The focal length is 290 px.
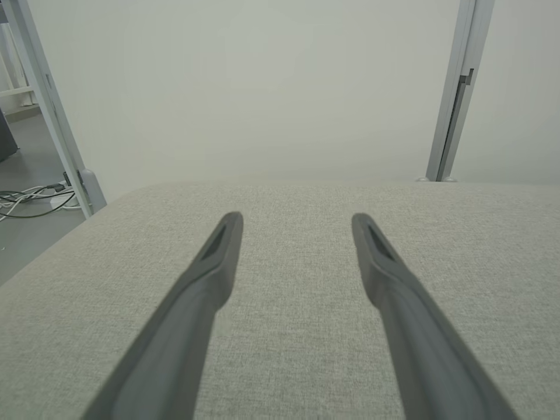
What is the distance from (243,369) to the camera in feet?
0.648

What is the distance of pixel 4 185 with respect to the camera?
1535mm

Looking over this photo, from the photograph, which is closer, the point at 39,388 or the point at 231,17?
the point at 39,388

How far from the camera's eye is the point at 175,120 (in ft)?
2.569

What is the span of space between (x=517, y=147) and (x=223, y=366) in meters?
0.819

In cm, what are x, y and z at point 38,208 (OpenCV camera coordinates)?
(-101.9, -0.7, 126.9)

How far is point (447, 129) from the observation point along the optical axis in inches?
26.10

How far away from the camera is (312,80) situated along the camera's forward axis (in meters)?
0.656

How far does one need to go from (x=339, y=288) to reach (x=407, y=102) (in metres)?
0.565

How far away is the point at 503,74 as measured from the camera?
573 mm

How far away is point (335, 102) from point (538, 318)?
586 millimetres

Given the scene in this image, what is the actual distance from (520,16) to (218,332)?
2.568 ft

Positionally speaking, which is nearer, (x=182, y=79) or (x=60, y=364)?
(x=60, y=364)

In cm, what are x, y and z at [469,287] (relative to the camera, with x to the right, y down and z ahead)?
(16.3, 6.7, 23.2)

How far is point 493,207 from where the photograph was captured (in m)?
0.337

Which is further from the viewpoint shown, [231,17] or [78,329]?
[231,17]

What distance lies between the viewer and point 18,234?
1.130m

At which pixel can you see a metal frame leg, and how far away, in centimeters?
(50,104), 87.2 centimeters
